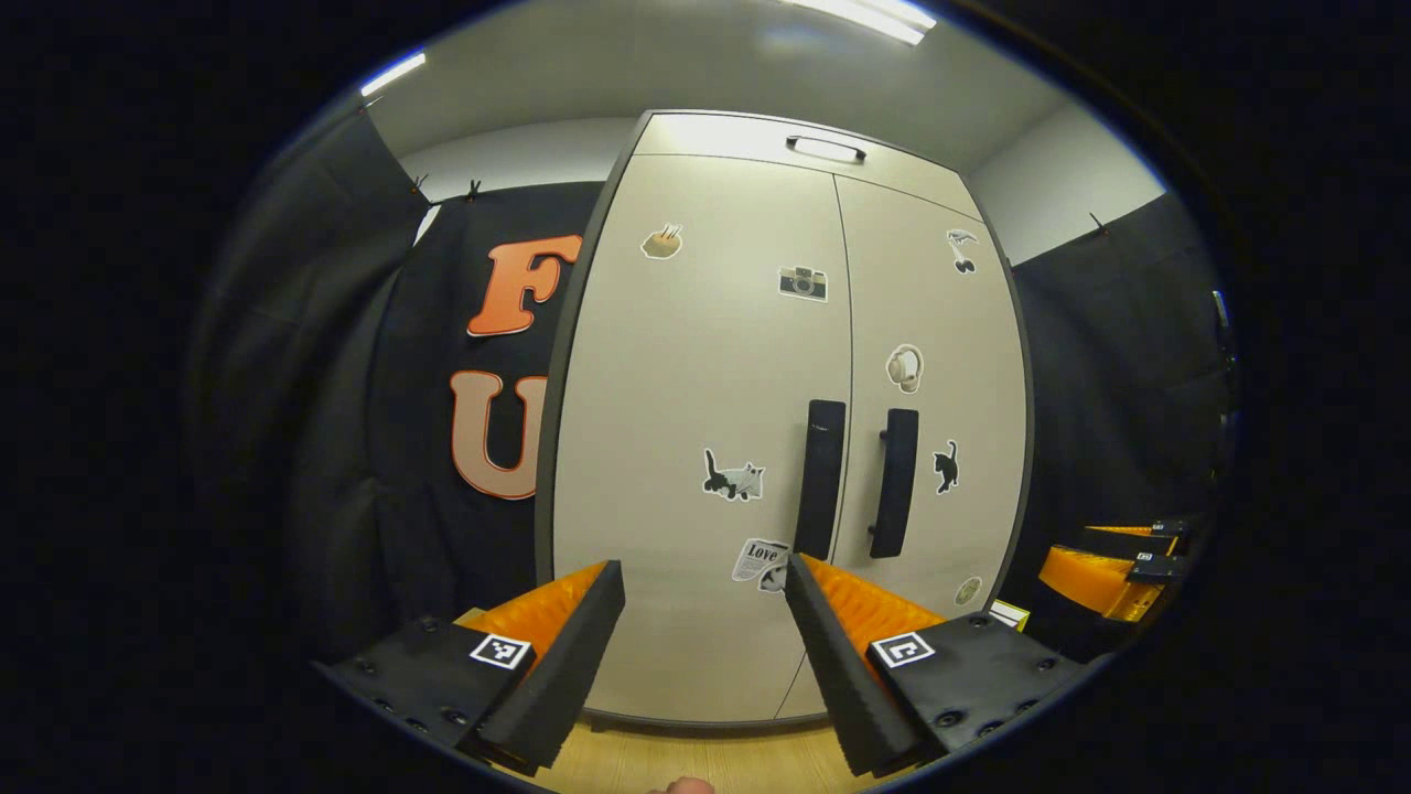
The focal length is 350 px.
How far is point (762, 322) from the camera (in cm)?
30.7
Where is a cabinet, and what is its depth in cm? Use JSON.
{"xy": [685, 441], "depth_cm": 29.2}
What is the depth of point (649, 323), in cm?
30.5
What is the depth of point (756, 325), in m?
0.31
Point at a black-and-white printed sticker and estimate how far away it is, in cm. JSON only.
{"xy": [760, 559], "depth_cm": 27.9}
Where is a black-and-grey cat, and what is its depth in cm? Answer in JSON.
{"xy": [734, 479], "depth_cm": 28.8}
